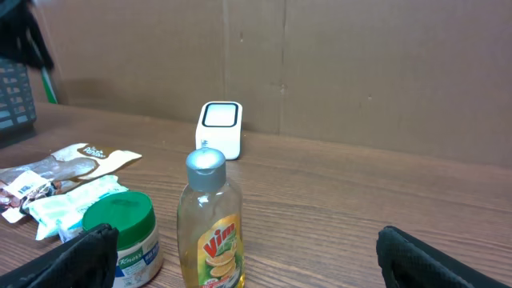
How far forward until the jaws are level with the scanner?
16.3 in
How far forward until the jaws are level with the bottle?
3.6 in
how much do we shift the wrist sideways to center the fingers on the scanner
left by 2.8 in
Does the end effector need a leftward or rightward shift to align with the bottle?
left
